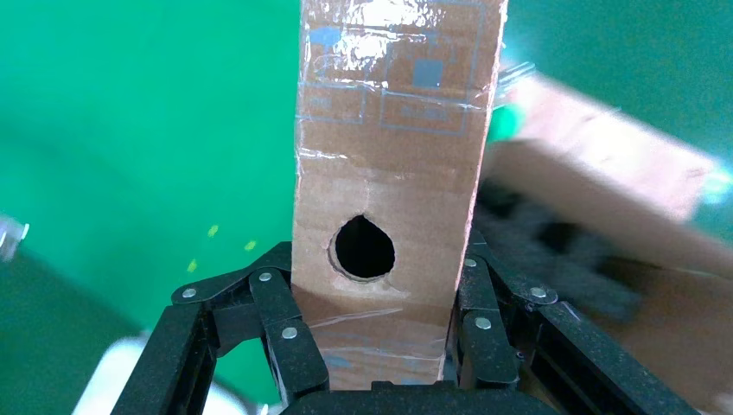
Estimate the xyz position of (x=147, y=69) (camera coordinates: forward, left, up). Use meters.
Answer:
(0.558, 0.331, 0.212)

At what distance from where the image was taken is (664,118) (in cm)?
48.3

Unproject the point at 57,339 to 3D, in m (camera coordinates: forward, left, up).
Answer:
(0.591, 0.493, -0.202)

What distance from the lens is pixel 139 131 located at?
56.4 cm

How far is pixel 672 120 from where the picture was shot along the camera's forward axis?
482 millimetres

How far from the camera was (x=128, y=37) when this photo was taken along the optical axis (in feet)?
1.833

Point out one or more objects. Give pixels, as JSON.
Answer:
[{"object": "cardboard box", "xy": [390, 156]}]

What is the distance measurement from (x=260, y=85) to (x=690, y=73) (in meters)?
0.569

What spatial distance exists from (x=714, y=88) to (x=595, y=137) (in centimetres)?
15.3

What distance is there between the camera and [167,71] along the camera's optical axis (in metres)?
0.555

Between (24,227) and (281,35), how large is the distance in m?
0.500

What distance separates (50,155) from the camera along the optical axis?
22.75 inches

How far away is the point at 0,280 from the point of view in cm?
59.1

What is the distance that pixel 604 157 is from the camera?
1.611ft

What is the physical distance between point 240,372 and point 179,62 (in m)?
0.475
